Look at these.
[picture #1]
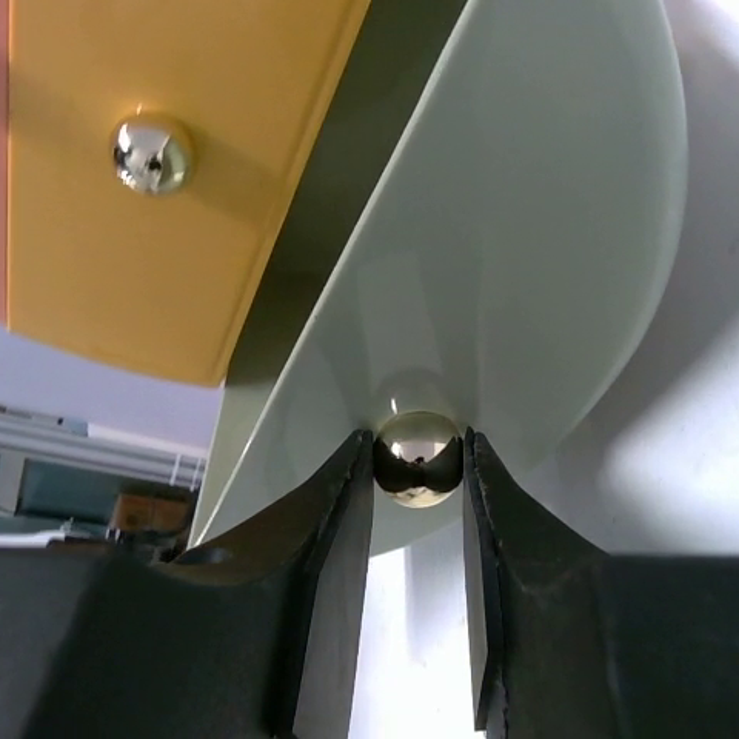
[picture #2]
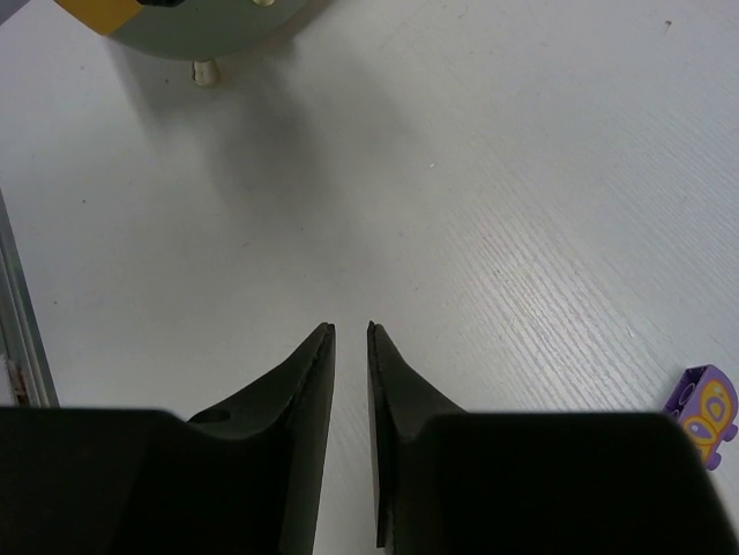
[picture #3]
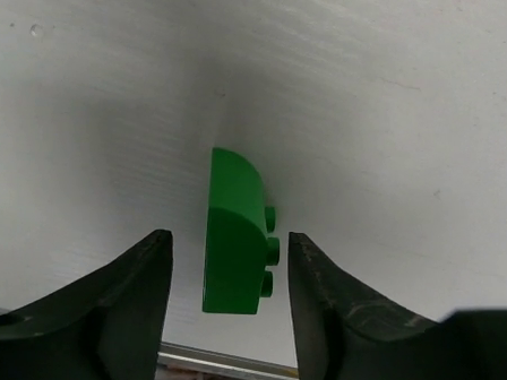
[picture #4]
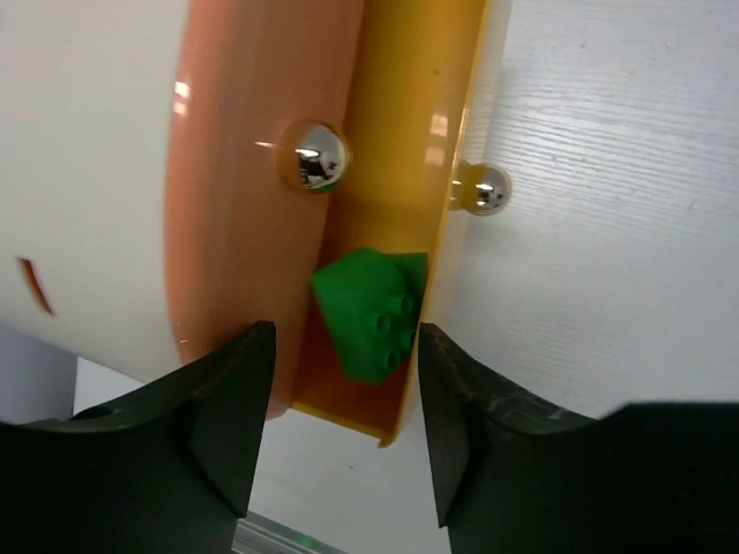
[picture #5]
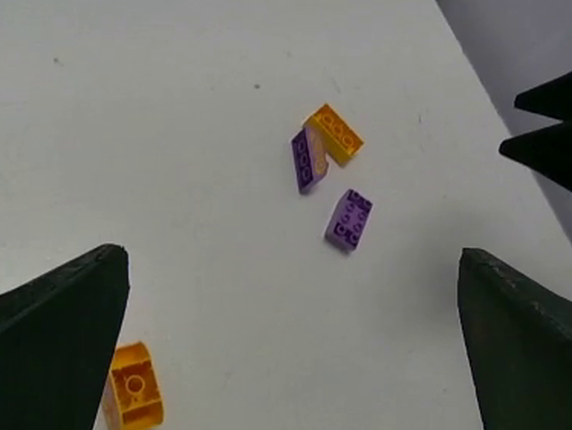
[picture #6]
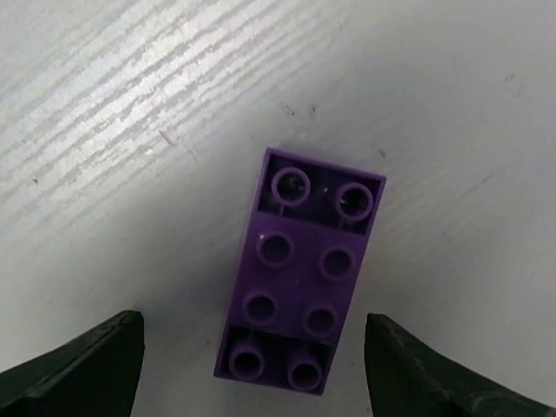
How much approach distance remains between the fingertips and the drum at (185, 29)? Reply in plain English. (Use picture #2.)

274 millimetres ahead.

